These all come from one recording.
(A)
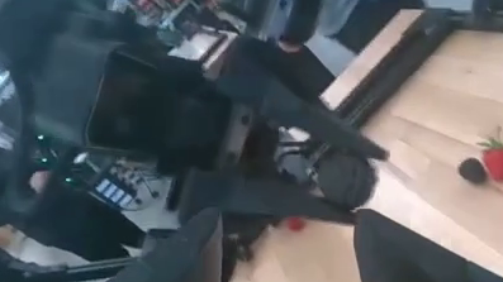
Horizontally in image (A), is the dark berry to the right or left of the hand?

right

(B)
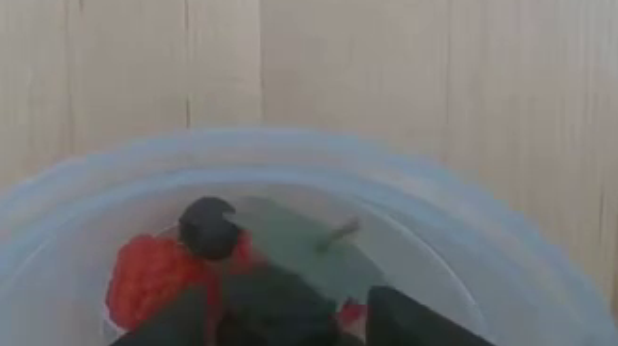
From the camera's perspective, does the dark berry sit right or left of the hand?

left

